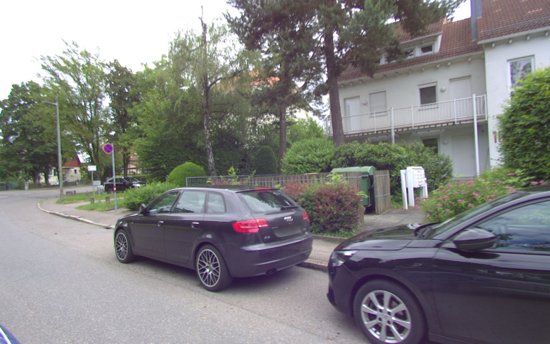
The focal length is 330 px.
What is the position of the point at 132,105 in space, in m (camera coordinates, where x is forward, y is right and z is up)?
(36.29, -15.89, 7.21)

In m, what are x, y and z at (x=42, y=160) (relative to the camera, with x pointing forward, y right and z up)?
(56.92, -40.88, 1.93)

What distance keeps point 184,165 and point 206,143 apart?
3727 mm

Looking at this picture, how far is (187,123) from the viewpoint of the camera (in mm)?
21199

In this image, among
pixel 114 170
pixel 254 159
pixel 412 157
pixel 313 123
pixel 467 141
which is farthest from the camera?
pixel 114 170

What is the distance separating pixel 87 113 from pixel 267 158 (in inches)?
964

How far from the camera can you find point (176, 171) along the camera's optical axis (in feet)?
53.8

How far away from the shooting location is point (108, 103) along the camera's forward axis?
34.9m

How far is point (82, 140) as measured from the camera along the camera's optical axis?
3620 centimetres

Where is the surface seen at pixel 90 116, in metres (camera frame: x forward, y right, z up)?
(36.67, -20.87, 6.12)

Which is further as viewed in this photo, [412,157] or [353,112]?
[353,112]

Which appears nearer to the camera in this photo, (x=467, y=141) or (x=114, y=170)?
(x=467, y=141)

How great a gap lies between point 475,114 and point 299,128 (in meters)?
20.6

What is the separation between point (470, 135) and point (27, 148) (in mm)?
58244

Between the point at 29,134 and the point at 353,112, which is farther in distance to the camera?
the point at 29,134

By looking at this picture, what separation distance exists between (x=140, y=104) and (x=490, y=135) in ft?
101

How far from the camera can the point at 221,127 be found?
22.9 m

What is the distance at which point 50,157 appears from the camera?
5514cm

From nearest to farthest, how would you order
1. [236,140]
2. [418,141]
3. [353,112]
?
1. [418,141]
2. [353,112]
3. [236,140]

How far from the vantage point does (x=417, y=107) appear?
17.9 meters

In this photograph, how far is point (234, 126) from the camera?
2427 centimetres

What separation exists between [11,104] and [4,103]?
35.6 inches

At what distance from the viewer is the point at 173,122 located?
19.2m
